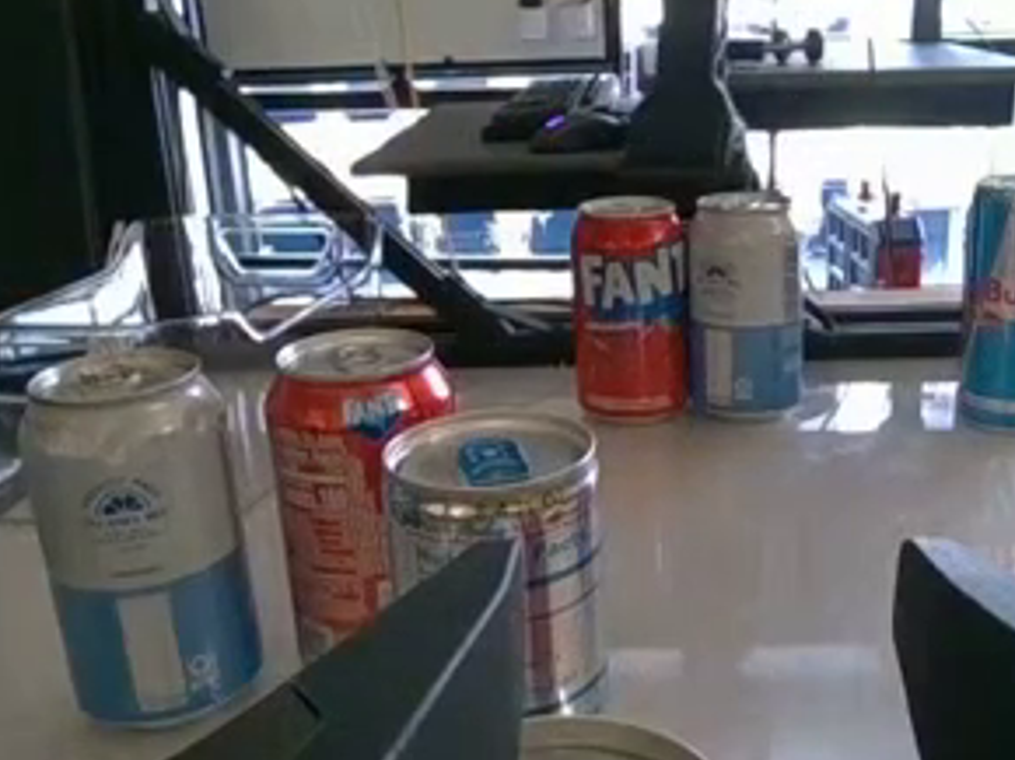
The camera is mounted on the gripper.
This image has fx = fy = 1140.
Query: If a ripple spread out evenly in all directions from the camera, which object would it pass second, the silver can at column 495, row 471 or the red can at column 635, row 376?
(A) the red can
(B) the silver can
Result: A
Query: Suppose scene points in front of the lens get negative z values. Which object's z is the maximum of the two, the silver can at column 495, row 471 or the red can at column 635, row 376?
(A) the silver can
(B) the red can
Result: A
